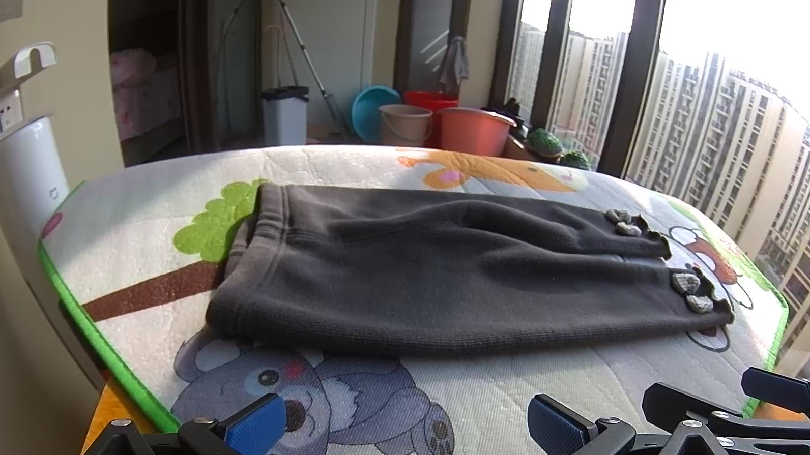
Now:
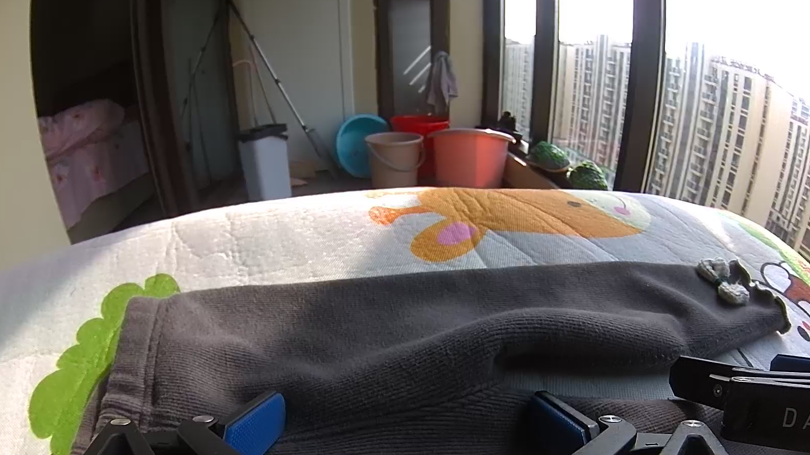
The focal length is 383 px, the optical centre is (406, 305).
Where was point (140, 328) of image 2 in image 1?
[274, 195]
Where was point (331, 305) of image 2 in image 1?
[380, 198]
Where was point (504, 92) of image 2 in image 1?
[513, 80]
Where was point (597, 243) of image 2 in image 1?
[539, 192]
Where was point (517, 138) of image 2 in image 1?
[518, 123]
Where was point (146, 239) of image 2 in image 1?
[245, 158]
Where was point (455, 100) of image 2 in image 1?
[466, 82]
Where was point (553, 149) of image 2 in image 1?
[548, 136]
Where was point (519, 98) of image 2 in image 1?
[525, 86]
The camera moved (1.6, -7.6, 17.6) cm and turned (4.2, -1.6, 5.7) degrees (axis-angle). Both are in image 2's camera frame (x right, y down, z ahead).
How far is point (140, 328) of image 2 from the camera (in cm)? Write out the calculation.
Same point in image 1: (274, 195)
Lens distortion: too large to triangulate
Estimated depth ~ 16.0 cm
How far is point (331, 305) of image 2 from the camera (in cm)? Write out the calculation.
Same point in image 1: (380, 198)
Lens distortion: small
Corrected for the turn = (380, 198) rotated by (-4.2, 1.6, -5.7) degrees = (382, 230)
Parallax in y = 230 - 305 = -75 px
Pixels from centre = 230 - 305 = -75 px
Depth = (focal length * move down - pixels from centre * move ahead) / parallax = (383 * (-7.6) - (-75) * 17.6) / (-75) = (-2910.8 - (-1320)) / (-75) = -1590.8 / (-75) = 21.2 cm
